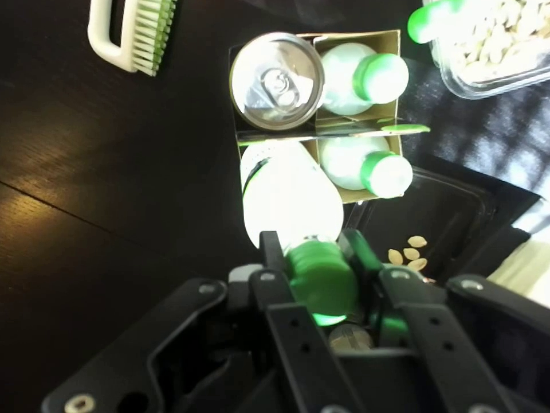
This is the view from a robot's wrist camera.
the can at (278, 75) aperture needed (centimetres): 5.5
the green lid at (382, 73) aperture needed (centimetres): 2.9
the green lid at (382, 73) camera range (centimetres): 22.1
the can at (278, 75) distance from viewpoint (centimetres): 24.1
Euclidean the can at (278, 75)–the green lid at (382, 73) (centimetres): 5.7
